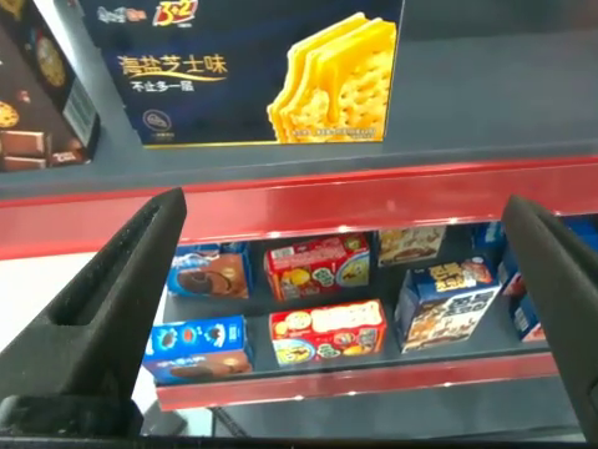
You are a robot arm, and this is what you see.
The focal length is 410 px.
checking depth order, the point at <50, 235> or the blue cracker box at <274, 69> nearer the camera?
The blue cracker box at <274, 69>.
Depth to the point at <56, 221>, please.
About 26.6 centimeters.
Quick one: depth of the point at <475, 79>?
About 30.3 centimeters.
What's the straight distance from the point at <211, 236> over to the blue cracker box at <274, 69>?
About 11.6 centimeters.
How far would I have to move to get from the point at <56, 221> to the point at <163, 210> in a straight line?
About 19.6 centimeters.
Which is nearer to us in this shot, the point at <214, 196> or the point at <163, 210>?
The point at <163, 210>.
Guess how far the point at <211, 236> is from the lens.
About 27.6 centimeters.
